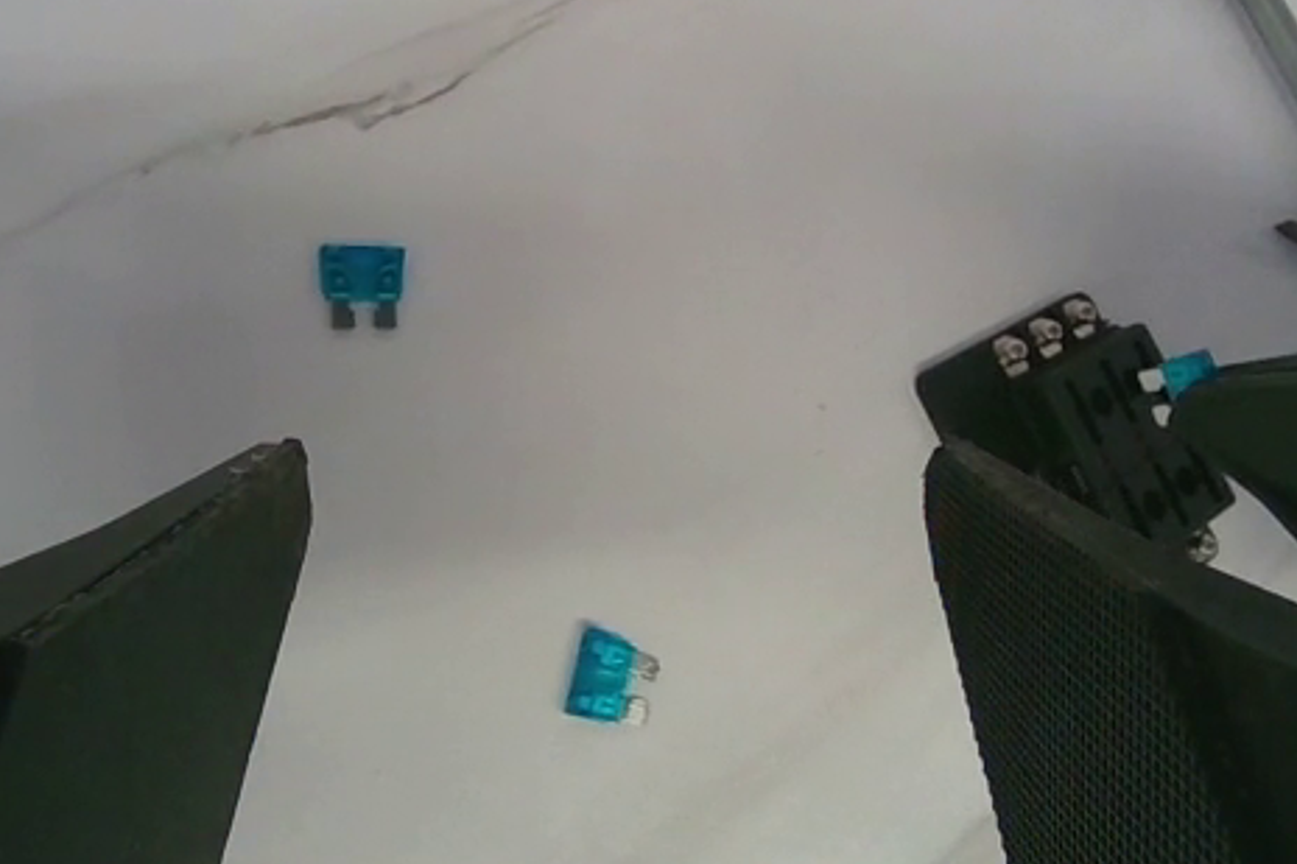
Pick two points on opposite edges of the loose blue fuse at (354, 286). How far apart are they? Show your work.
Actual size ≈ 1.8 cm
Edges: (320, 286), (403, 286)
Apparent size = 403 − 320 = 83 px
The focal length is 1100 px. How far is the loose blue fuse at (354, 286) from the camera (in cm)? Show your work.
Distance from the camera = focal length × actual size ÷ apparent size = 1100 × 1.8 ÷ 83 = 23.9 cm
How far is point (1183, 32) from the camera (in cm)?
37.7
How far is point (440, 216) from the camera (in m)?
0.26
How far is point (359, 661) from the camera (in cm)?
22.4
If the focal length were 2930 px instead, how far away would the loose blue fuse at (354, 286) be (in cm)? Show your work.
Distance from the camera = focal length × actual size ÷ apparent size = 2930 × 1.8 ÷ 83 = 63.5 cm
